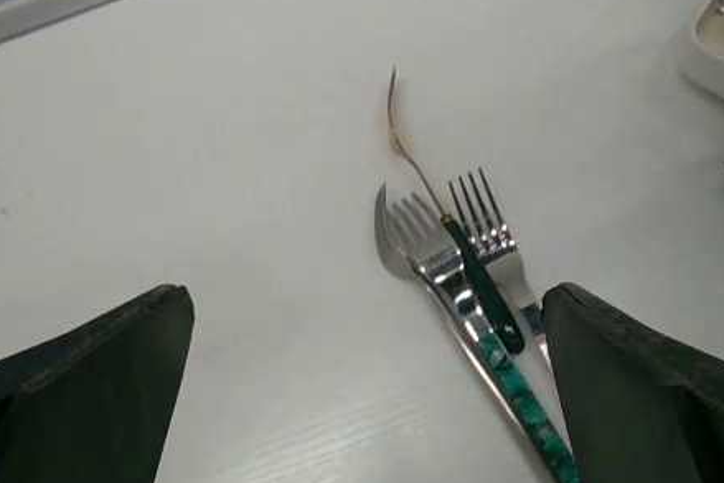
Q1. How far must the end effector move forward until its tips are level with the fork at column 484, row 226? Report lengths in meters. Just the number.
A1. 0.156

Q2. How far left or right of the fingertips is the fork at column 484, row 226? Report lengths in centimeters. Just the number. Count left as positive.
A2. -6.0

